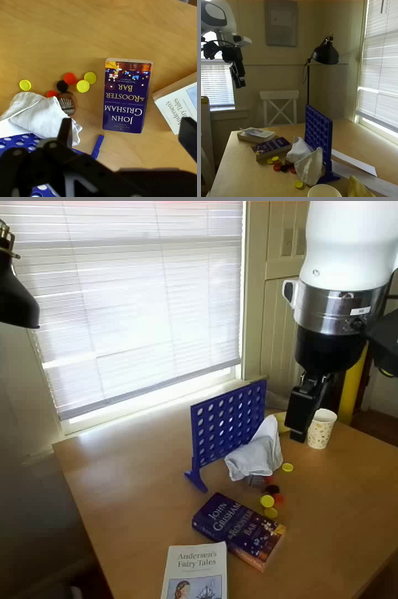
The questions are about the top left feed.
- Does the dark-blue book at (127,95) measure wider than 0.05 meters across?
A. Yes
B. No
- A.
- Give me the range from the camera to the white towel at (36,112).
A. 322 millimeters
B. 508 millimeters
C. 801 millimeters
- B.
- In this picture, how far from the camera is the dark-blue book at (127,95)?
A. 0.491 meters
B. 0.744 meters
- A.
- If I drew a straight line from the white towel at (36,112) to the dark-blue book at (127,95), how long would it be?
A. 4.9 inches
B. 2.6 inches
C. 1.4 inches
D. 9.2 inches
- D.
